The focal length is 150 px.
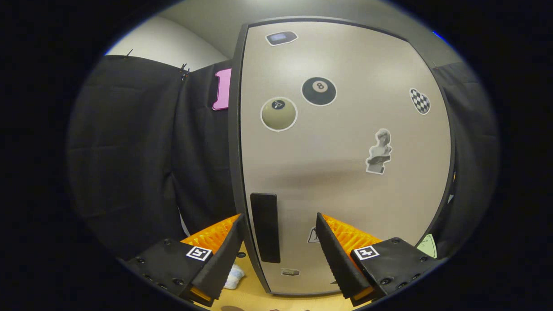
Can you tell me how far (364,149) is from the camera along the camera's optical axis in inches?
6.16

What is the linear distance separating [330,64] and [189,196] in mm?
761

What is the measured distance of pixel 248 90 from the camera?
182 mm

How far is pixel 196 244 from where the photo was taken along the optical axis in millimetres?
77

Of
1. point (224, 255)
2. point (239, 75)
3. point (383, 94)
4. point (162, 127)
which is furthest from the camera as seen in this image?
point (162, 127)

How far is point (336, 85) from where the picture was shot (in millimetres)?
156

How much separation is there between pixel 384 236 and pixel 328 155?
202 mm

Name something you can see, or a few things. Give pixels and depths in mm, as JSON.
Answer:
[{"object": "handle", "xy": [265, 227], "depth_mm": 184}]

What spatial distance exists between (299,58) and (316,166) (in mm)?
175

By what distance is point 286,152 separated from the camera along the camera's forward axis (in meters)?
0.18

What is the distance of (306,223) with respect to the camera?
18.3cm

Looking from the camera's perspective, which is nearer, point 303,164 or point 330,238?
point 330,238

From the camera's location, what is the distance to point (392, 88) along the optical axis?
0.14 meters

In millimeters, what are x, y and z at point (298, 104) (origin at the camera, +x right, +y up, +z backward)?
(27, 72, -170)

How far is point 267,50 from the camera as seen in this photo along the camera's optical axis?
0.556ft

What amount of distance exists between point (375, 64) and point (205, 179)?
0.71 meters

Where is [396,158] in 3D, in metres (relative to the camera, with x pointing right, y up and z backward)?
(0.162, -0.005, -0.146)

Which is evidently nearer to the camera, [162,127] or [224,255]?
[224,255]
